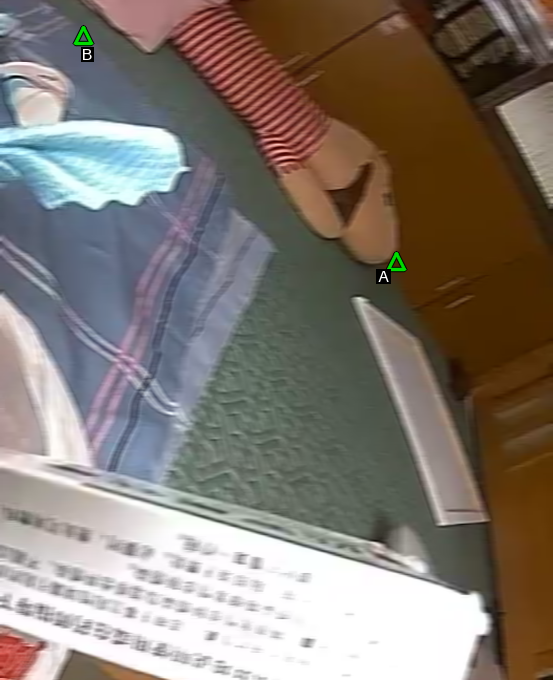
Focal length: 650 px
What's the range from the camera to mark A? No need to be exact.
about 1843mm
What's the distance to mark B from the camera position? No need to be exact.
about 904mm
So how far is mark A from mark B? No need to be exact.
about 1150mm
